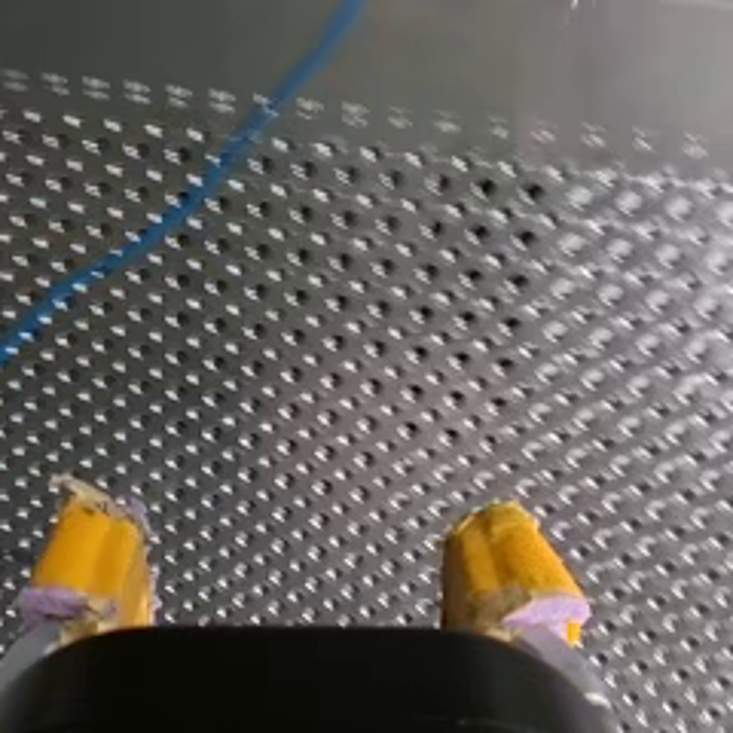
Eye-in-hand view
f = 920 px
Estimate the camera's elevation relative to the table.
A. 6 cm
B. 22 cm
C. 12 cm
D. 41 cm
D
